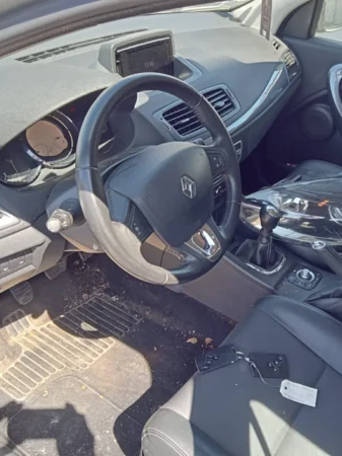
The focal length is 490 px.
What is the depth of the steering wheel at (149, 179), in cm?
87.4
